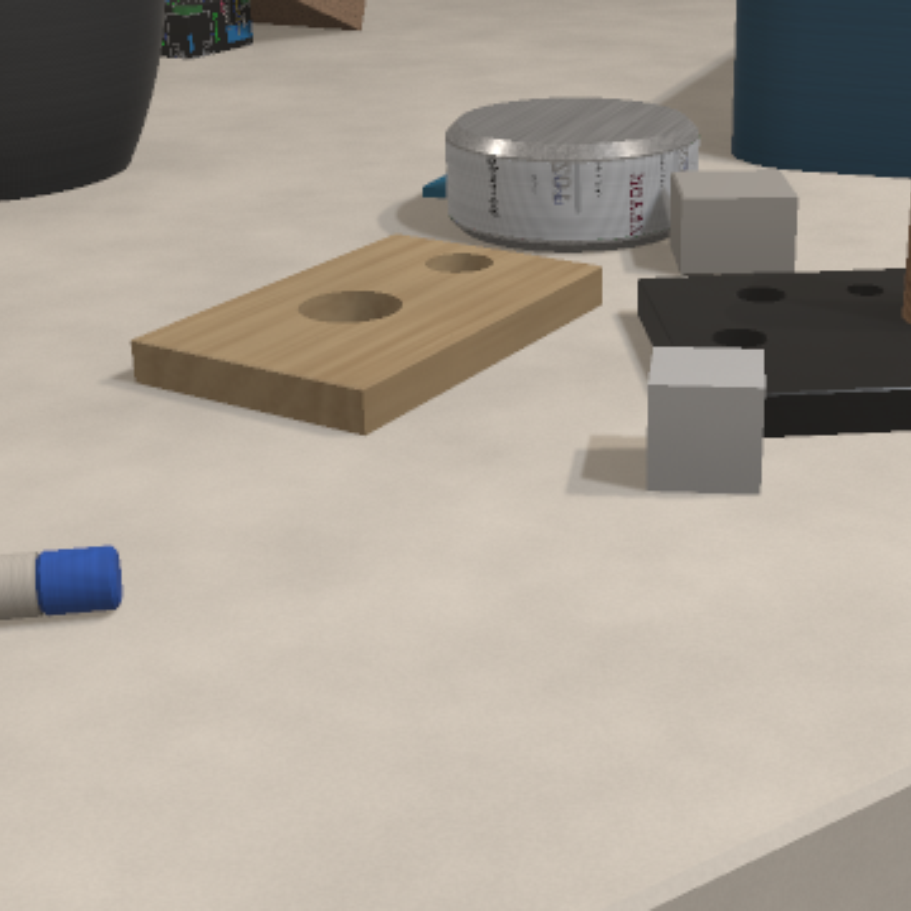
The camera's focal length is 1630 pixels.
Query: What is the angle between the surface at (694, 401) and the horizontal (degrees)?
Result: 90 deg
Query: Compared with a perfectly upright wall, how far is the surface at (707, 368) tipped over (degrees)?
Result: 90 deg
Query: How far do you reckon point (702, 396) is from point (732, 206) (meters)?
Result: 0.162m
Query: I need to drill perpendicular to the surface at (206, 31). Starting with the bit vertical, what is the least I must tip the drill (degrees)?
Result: 90 deg
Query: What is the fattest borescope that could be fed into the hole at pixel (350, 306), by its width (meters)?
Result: 0.028m
